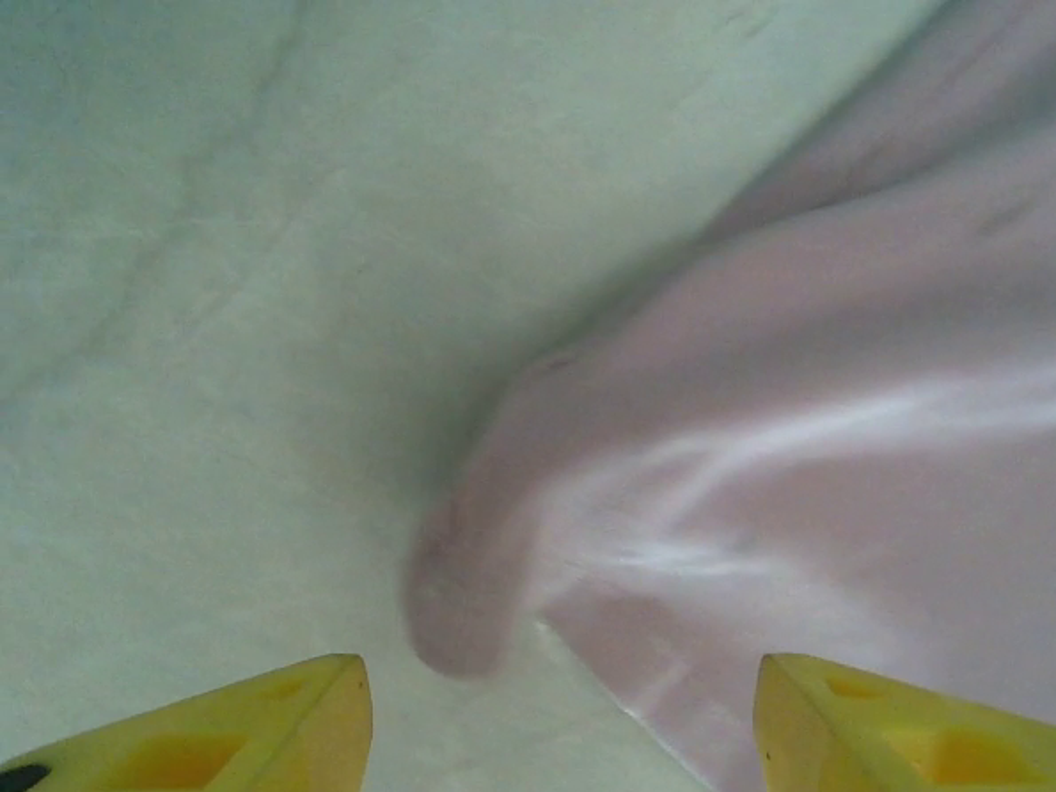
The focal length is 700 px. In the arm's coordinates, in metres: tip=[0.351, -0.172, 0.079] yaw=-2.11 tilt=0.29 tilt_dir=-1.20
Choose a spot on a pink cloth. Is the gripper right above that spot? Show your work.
Pink cloth: pixel (849, 448)
Going straight down, the gripper lands at: (514, 538)
Gap right in the image ≈ 0.077 m
Gap up in the image ≈ 0.015 m
Image right, in the arm's axes = (cos(yaw), sin(yaw)) = (cos(-2.11), sin(-2.11)) = (-0.513, -0.858)
Image up, in the arm's axes = (-sin(yaw), cos(yaw)) = (0.858, -0.513)
Move = gap right * image right + gap up * image up = 0.077 * (-0.513, -0.858) + 0.015 * (0.858, -0.513) = (-0.027, -0.074) m
Goal = tip + move = (0.351, -0.172) + (-0.027, -0.074) = (0.324, -0.246) m
Distance to move = sqrt((-0.027)^2 + (-0.074)^2) = 0.079 m
Lined up (within 0.02 m)? 0.079 >= 0.02, so no
